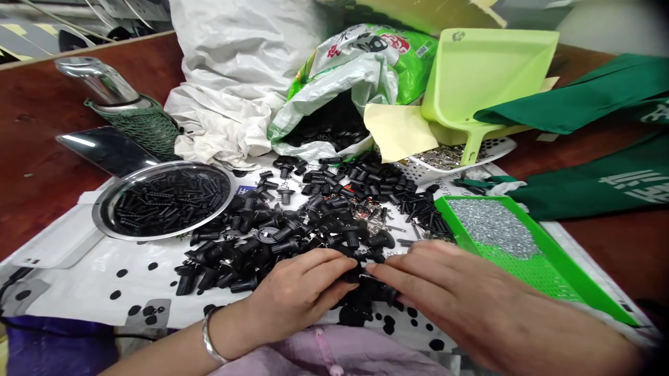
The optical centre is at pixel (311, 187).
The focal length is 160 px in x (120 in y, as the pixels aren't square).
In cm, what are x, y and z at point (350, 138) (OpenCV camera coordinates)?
(9.3, -15.4, 38.7)

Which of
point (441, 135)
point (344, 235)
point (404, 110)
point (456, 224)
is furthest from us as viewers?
point (441, 135)

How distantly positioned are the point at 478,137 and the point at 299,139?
39.7 cm

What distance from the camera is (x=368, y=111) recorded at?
10.67 inches

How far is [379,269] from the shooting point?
14.6cm

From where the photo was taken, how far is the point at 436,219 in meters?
0.316

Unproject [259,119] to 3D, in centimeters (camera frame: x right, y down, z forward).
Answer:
(-10.1, -17.8, 32.2)

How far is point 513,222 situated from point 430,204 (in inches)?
5.45

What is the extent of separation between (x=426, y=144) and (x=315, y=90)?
0.970 ft

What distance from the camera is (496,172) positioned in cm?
40.5

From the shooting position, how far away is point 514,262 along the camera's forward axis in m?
0.277

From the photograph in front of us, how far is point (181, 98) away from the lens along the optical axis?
1.306ft

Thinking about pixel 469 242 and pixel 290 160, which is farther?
pixel 290 160

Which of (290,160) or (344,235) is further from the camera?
(290,160)

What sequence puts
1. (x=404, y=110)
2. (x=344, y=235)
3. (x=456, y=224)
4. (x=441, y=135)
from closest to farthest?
(x=344, y=235), (x=456, y=224), (x=404, y=110), (x=441, y=135)

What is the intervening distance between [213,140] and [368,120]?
1.024 ft

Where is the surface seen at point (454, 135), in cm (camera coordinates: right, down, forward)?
(38.9, -18.3, 43.9)

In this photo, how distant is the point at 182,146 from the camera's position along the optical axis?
0.329 metres

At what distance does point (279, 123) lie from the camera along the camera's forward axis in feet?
1.115

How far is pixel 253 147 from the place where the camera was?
354 millimetres

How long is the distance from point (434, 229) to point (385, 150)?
0.725 feet

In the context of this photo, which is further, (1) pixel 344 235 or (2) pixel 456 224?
(2) pixel 456 224

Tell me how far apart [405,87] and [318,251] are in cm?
43.5
